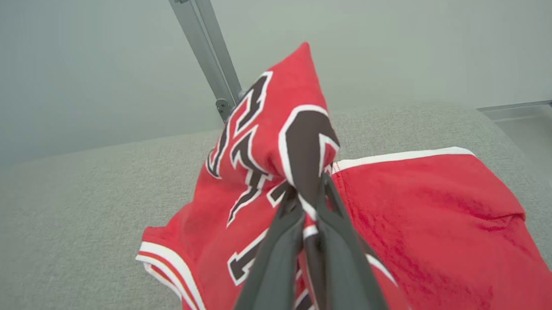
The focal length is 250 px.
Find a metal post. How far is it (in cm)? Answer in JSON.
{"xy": [201, 46], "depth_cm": 55.1}
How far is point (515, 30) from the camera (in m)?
0.571
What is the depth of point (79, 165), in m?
0.359
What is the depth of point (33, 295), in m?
0.231
